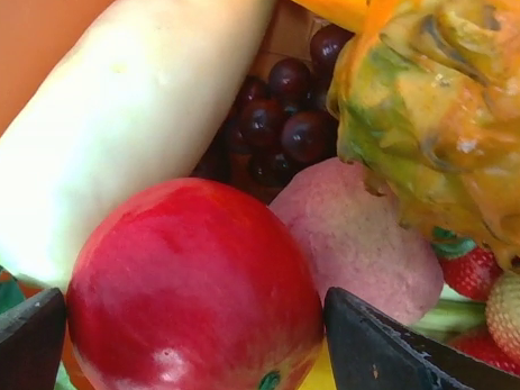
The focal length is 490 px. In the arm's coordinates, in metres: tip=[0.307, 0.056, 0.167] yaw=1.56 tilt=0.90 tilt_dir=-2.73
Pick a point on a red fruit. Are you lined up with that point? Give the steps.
Red fruit: at (192, 298)
Where the gripper would land if it went straight down: (195, 296)
Gap right in the picture ≈ 0.012 m
Gap up in the picture ≈ 0.005 m
Picture right, in the arm's axes = (cos(yaw), sin(yaw)) = (cos(1.56), sin(1.56)) = (0.011, 1.000)
Picture up, in the arm's axes = (-sin(yaw), cos(yaw)) = (-1.000, 0.011)
Move = gap right * picture right + gap up * picture up = 0.012 * (0.011, 1.000) + 0.005 * (-1.000, 0.011) = (-0.005, 0.012) m
Goal = tip + move = (0.307, 0.056) + (-0.005, 0.012) = (0.302, 0.068) m
Length of the move = sqrt((-0.005)^2 + 0.012^2) = 0.013 m
Lined up (within 0.02 m)? 0.013 < 0.02, so yes
